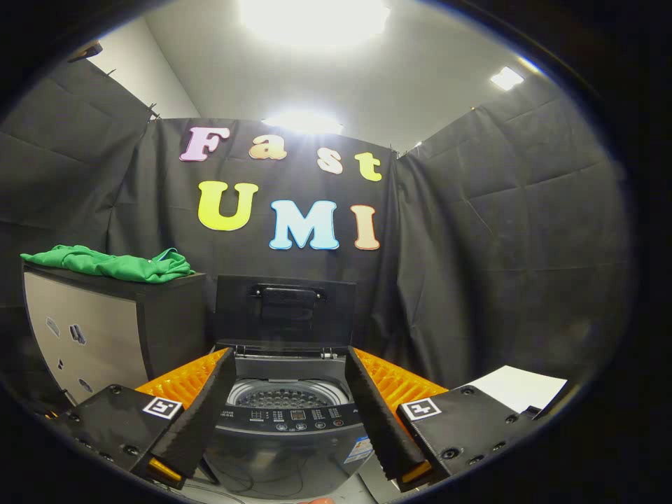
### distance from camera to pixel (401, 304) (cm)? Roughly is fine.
111 centimetres

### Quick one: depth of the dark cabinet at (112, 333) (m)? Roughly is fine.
0.20 metres

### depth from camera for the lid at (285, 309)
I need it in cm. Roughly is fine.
54 centimetres

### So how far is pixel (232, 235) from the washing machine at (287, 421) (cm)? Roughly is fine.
102 centimetres

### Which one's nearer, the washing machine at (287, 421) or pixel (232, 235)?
The washing machine at (287, 421)

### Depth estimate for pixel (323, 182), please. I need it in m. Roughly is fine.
1.28 metres

